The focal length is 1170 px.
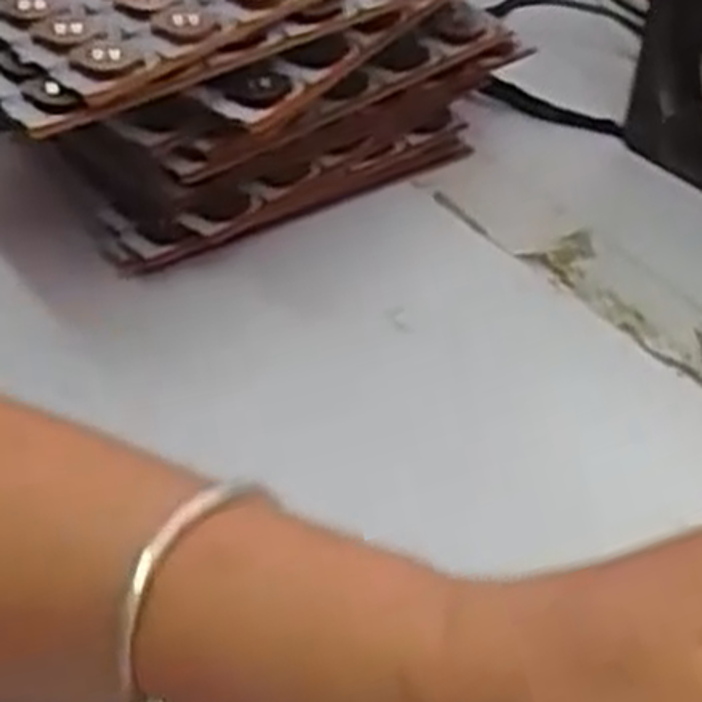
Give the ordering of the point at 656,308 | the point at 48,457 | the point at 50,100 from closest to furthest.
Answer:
the point at 48,457
the point at 50,100
the point at 656,308

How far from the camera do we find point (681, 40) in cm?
45.3

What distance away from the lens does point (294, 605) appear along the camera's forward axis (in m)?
0.239

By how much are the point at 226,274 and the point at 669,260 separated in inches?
6.68

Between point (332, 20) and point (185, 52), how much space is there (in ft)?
0.181

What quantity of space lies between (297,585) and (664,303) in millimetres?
237

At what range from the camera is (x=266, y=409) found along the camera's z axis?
0.424m

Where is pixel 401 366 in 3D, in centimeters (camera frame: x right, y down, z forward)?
(1.9, 0.5, 42.3)

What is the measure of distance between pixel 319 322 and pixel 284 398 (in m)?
0.031

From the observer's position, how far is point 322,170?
0.451 meters

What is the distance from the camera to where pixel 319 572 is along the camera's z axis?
0.800ft

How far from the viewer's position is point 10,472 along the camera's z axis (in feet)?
0.891

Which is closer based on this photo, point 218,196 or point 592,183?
point 218,196

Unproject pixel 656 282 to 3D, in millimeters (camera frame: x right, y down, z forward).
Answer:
(117, -26, 438)

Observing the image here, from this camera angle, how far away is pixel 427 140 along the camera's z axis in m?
0.476

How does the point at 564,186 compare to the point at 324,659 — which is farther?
the point at 564,186

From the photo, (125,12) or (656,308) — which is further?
(656,308)

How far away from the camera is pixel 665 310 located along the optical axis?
0.427 meters

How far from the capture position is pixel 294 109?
38.8cm

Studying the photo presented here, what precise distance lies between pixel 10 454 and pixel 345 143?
0.217 metres

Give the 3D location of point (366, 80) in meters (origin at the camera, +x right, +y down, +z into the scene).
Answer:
(0.006, -0.098, 0.427)

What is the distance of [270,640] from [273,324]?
209mm

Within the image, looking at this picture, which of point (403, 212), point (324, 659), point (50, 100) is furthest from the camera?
point (403, 212)
